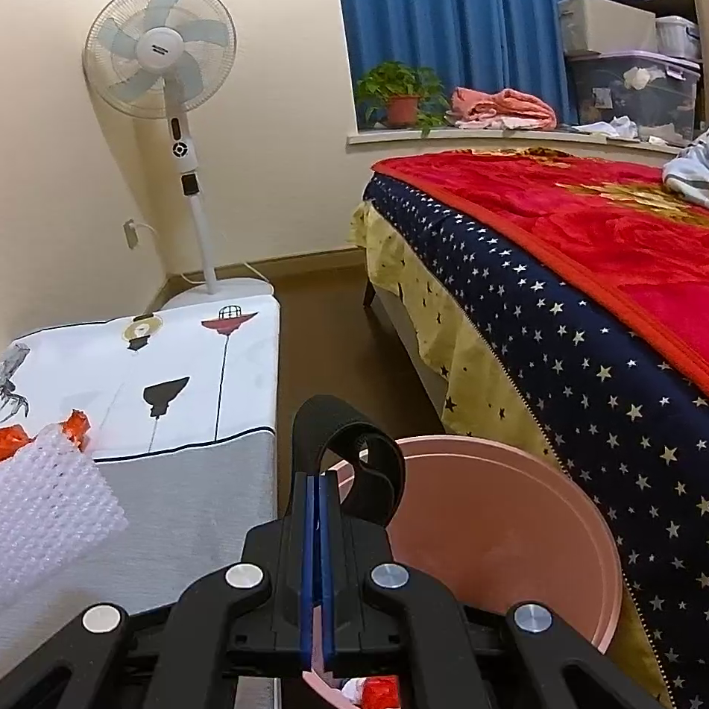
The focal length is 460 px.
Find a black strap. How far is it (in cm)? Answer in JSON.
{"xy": [329, 423], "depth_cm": 13.1}
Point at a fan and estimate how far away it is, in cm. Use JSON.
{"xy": [159, 53], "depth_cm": 96.4}
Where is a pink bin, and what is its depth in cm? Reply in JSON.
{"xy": [490, 520], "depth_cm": 37.8}
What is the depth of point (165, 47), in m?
0.956
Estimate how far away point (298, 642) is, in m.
0.067
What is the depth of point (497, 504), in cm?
37.0
